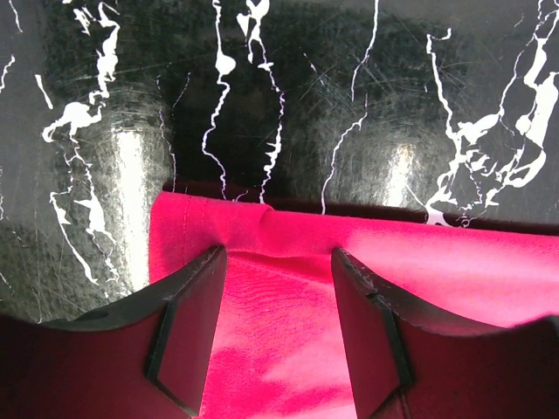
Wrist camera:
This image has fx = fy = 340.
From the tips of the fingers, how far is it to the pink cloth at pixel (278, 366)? 6.4 cm
